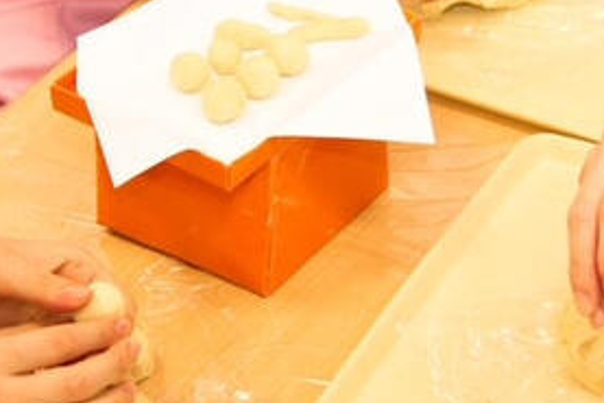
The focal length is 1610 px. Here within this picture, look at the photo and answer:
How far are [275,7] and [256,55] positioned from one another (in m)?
0.06

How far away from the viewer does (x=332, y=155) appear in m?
1.07

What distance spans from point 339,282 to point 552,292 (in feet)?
0.46

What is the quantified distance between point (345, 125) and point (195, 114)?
0.32 feet

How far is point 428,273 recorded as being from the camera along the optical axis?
1.06 m

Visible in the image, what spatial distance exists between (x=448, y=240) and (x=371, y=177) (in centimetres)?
7

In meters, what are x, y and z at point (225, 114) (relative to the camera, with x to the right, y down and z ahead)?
(-0.05, -0.06, 1.02)

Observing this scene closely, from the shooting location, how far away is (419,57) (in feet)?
3.86

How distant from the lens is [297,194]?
1.06 meters

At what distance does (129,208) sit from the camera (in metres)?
1.08

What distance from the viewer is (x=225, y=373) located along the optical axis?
1.01 meters

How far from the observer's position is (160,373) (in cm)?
102

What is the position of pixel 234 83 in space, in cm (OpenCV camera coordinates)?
(-4, -8, 104)

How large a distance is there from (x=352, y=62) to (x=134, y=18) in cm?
16

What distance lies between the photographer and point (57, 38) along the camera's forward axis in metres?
1.49

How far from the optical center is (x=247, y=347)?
1.03 m

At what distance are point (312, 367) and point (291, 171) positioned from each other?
0.13 metres

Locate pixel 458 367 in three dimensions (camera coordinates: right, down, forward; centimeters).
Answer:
(10, 10, 100)
